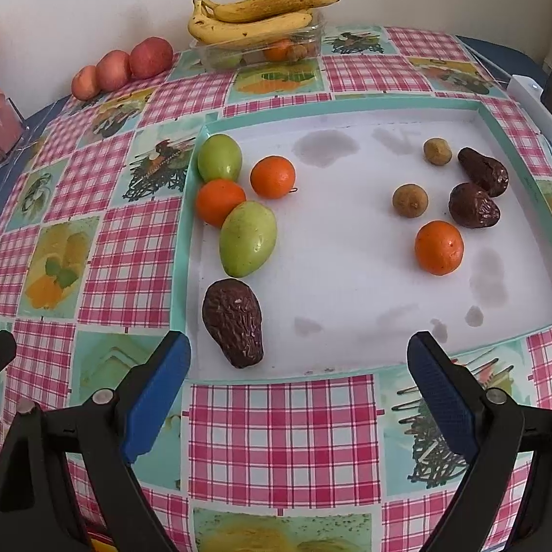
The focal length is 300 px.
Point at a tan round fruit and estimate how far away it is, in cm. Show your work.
Location: (410, 199)
Opposite edges: (410, 183), (410, 218)
Size in pixels = 218 - 183 = 35 px
Physical size ≈ 2.6 cm
Distance = focal length × physical size / size in pixels = 300 × 2.6 / 35 = 22.3 cm
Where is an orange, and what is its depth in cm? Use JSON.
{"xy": [437, 242], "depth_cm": 17.9}
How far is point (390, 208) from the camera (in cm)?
22.7
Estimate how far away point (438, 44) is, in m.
0.369
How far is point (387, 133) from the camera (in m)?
0.266
